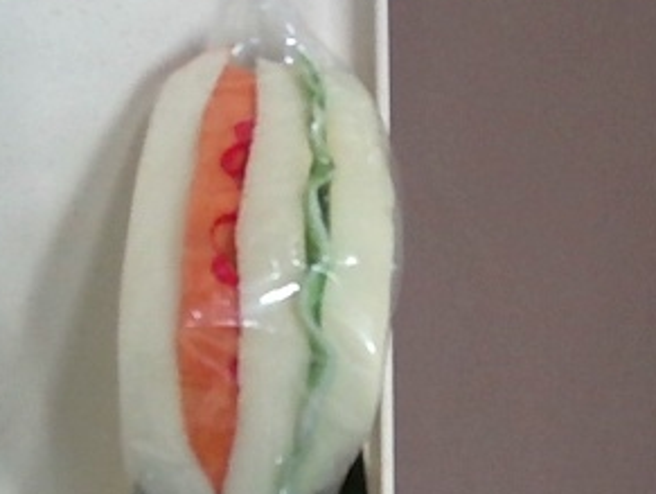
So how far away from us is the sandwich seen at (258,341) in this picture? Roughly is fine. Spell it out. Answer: Thirteen centimetres.
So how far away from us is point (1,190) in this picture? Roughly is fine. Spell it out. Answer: Eighteen centimetres.
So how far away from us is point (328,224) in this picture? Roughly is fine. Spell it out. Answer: Fourteen centimetres.
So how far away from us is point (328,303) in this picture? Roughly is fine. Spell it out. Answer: Fourteen centimetres.
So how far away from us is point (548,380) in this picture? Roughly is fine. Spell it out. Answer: Twenty-five centimetres.
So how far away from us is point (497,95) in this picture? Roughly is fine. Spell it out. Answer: Twenty-three centimetres.
